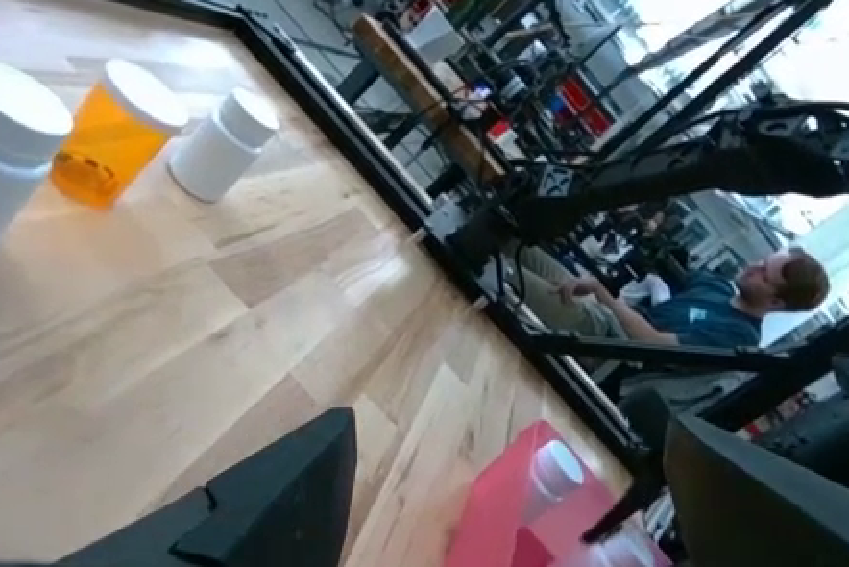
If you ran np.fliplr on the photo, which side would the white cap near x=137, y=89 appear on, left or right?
Right
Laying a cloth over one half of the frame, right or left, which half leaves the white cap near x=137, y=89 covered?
Left
